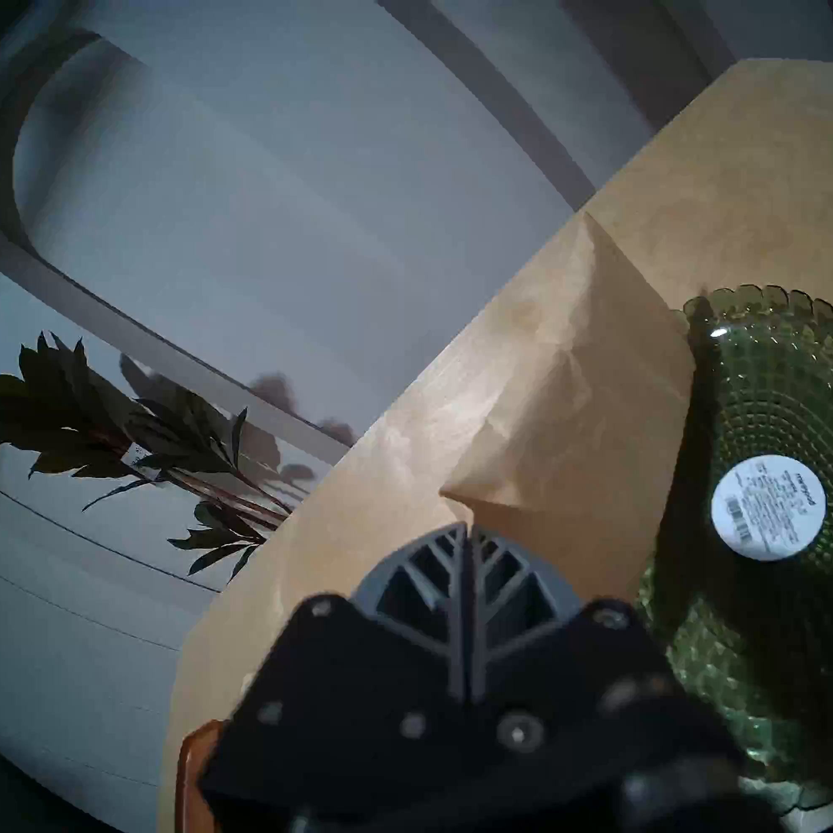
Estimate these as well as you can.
How broad is the small white label at pixel <768, 507>? 4.5 cm
